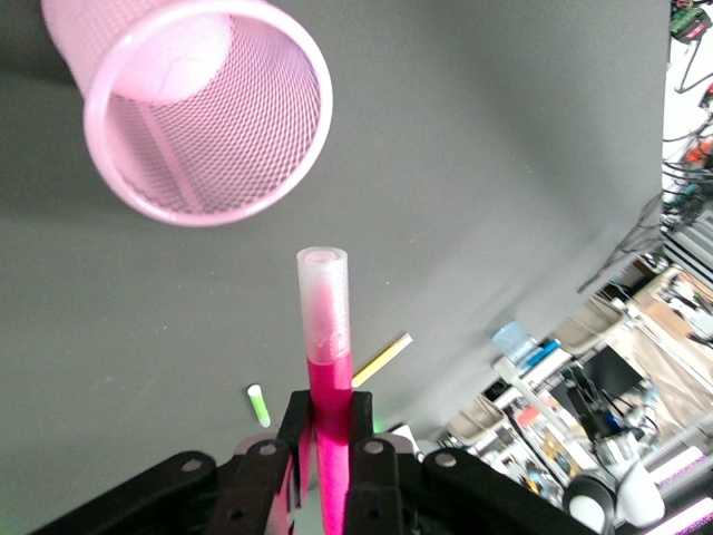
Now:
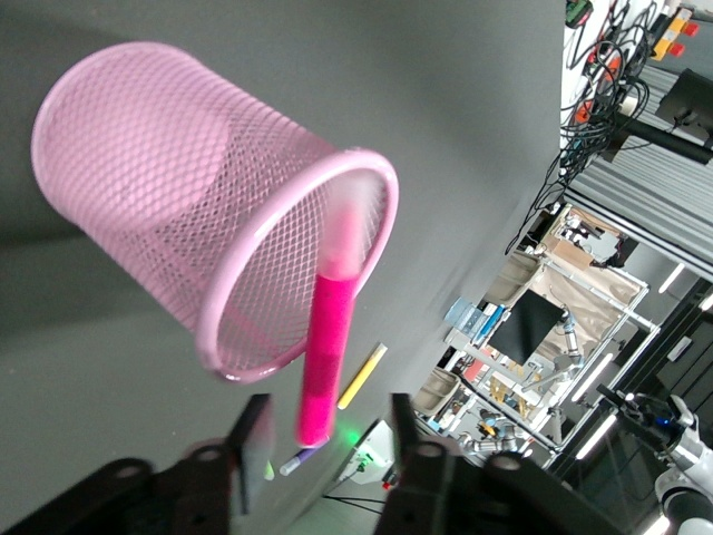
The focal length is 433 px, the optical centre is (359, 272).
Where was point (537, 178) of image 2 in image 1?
[626, 214]
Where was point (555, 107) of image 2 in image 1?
[654, 135]
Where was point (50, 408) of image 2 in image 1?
[50, 246]
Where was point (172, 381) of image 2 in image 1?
[167, 272]
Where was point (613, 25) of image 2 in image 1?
out of view
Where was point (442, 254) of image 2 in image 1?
[490, 260]
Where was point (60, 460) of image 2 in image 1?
[56, 303]
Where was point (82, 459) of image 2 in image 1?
[77, 312]
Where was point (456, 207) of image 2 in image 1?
[509, 210]
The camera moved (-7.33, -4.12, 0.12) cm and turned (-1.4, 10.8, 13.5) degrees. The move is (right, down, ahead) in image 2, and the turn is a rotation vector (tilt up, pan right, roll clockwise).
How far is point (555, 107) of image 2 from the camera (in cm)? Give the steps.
In image 1: (654, 135)
Lens distortion: small
With the camera's turn undone = (654, 135) rotated by (1.4, -10.8, -13.5) degrees = (513, 86)
Parallax in x = 513 - 555 = -42 px
Pixels from centre = 513 - 359 = 154 px
Depth = (focal length * move right - pixels from centre * move ahead) / parallax = (433 * (-7.33) - 154 * 0.12) / (-42) = (-3173.89 - 18.48) / (-42) = -3192.37 / (-42) = 76.0 cm
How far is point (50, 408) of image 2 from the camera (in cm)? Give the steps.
In image 1: (50, 246)
Lens distortion: small
With the camera's turn undone = (50, 246) rotated by (1.4, -10.8, -13.5) degrees = (-92, 326)
Parallax in x = -92 - 50 = -142 px
Pixels from centre = -92 - 359 = -451 px
Depth = (focal length * move right - pixels from centre * move ahead) / parallax = (433 * (-7.33) - (-451) * 0.12) / (-142) = (-3173.89 - (-54.12)) / (-142) = -3119.77 / (-142) = 22.0 cm
